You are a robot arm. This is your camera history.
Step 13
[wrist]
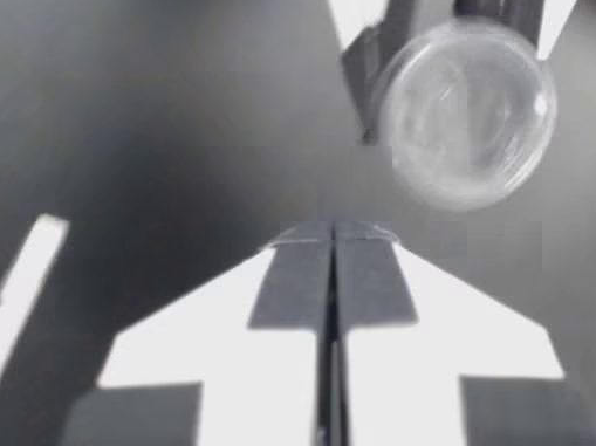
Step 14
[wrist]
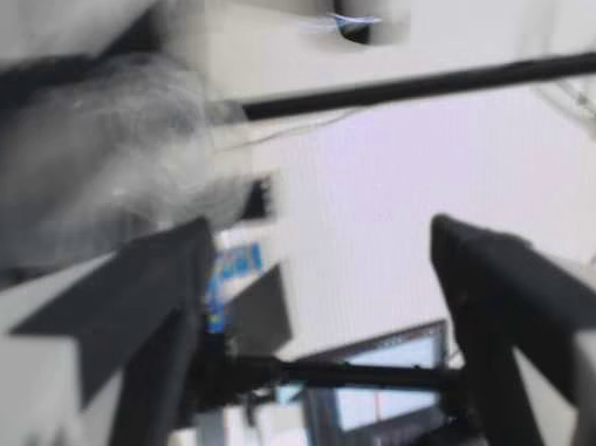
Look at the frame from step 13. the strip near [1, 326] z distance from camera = 8.8 inches
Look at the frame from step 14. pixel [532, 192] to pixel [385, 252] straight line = 9.8 inches
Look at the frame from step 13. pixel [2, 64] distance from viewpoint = 10.8 inches
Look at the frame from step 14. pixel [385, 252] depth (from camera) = 43.7 inches
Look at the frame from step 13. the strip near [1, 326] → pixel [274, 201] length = 4.6 inches
